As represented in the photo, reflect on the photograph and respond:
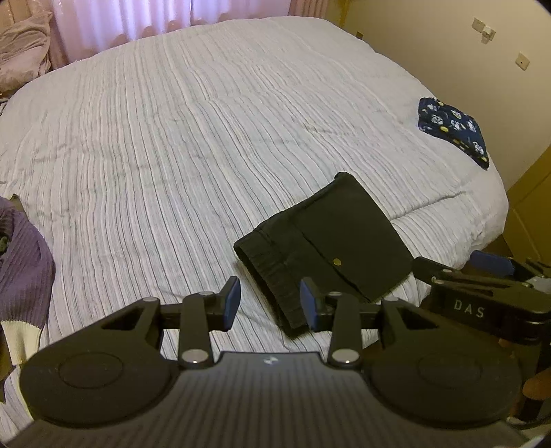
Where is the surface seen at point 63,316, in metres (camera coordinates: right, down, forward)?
(-0.375, 0.167, 0.337)

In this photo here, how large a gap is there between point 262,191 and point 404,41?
197.1cm

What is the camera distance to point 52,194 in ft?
1.511

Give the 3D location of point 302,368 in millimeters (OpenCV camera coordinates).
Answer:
(8, 37, 59)

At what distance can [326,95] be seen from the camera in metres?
0.762

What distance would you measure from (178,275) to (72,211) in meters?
0.317

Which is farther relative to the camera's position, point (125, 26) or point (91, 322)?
point (125, 26)

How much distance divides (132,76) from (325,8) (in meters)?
1.826

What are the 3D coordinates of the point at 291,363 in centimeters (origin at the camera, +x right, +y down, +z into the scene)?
(0.6, 3.7, 6.2)

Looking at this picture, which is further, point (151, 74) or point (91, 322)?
point (151, 74)

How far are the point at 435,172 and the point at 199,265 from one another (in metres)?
0.670

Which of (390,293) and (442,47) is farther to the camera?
(442,47)

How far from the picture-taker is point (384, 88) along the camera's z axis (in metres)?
0.850

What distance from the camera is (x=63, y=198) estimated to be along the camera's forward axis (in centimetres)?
46.7

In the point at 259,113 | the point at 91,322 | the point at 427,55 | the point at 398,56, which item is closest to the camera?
the point at 91,322

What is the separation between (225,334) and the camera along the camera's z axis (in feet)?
1.243

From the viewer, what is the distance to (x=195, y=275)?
0.418 meters

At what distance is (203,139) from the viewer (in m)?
0.608

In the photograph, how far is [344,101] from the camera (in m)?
0.759

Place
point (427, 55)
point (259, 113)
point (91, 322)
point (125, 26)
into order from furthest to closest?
point (427, 55) → point (125, 26) → point (259, 113) → point (91, 322)

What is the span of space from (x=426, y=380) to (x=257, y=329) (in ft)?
1.225

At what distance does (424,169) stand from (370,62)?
2.183ft

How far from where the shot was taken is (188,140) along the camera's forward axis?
0.600 metres
